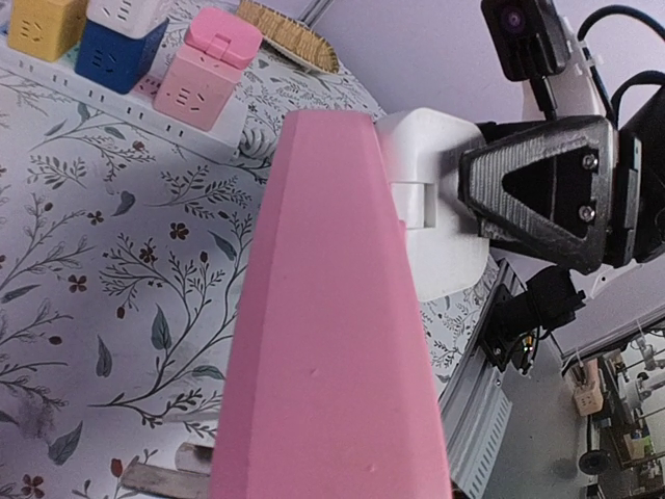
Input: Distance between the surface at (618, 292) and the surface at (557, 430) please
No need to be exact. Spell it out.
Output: thirty-two centimetres
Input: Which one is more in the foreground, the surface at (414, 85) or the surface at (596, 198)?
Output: the surface at (596, 198)
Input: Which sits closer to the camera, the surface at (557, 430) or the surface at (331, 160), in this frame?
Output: the surface at (331, 160)
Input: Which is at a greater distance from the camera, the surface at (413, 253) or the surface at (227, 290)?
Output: the surface at (227, 290)
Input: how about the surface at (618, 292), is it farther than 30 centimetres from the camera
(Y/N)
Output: Y
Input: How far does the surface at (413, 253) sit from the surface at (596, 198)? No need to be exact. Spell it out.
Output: eight centimetres
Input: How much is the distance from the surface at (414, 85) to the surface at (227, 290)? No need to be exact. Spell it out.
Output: sixty-two centimetres
